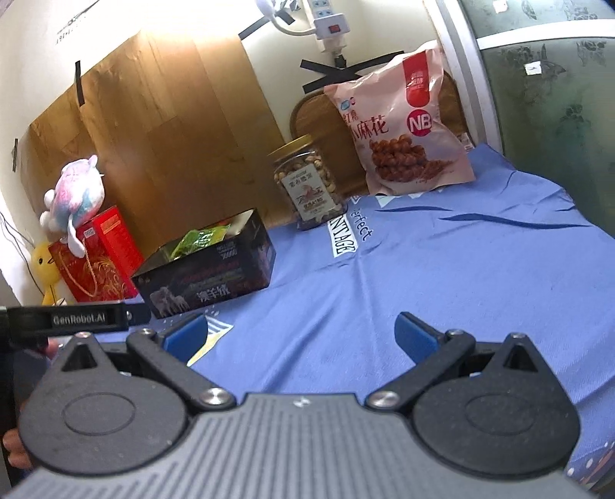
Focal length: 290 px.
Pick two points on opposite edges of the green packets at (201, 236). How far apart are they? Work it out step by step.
Real span ≈ 9.9 cm
Endpoints: (173, 248), (231, 225)
Span in the image = sqrt((231 - 173)^2 + (248 - 225)^2) = 62 px
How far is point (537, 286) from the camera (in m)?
0.192
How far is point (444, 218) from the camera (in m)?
0.339
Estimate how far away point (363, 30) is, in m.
0.454
